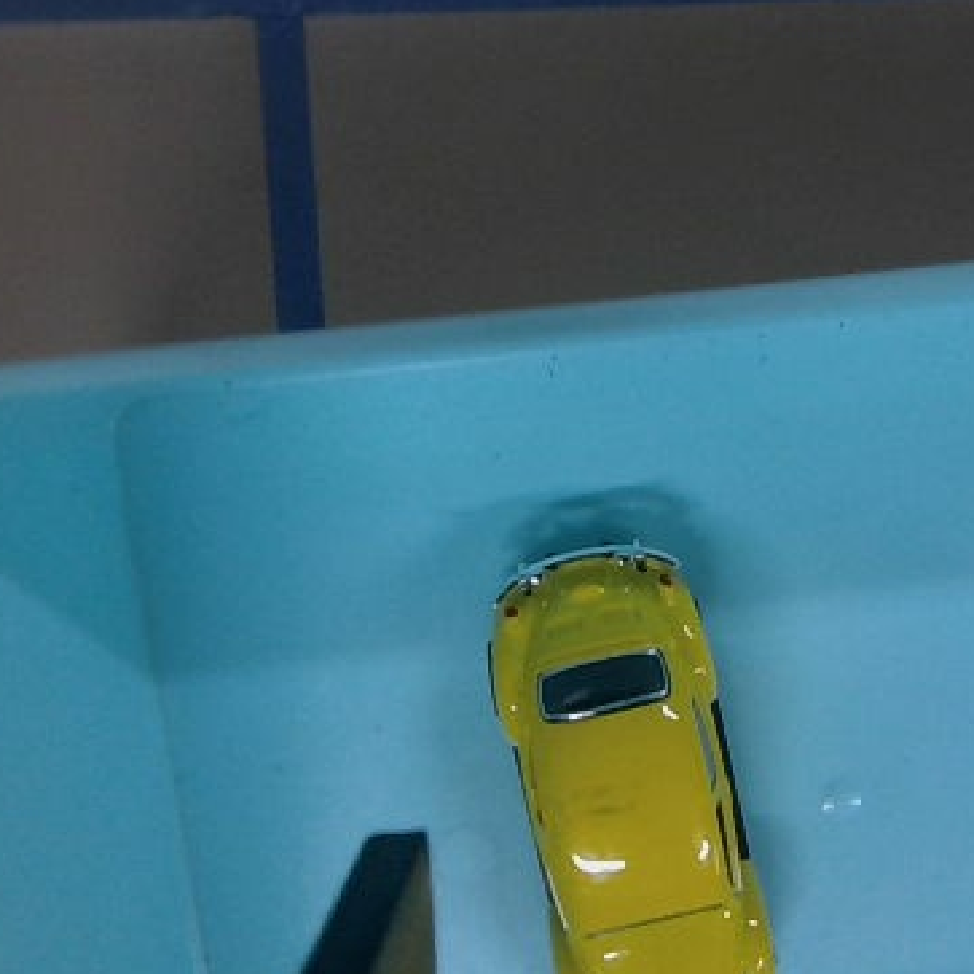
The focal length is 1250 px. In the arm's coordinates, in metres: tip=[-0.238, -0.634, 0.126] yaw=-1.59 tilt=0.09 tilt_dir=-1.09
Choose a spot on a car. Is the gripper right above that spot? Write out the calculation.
Car: pixel (602, 658)
Spot straight below the gripper: (680, 687)
Gap right in the picture: about -0.015 m
Gap up in the picture: about 0.006 m
Picture right, in the arm's axes = (cos(yaw), sin(yaw)) = (cos(-1.59), sin(-1.59)) = (-0.019, -1.000)
Picture up, in the arm's axes = (-sin(yaw), cos(yaw)) = (1.000, -0.019)
Move = gap right * picture right + gap up * picture up = -0.015 * (-0.019, -1.000) + 0.006 * (1.000, -0.019) = (0.006, 0.015) m
Target = tip + move = (-0.238, -0.634) + (0.006, 0.015) = (-0.232, -0.619) m
Distance to move = sqrt(0.006^2 + 0.015^2) = 0.016 m
Lined up (within 0.02 m)? 0.016 < 0.02, so yes
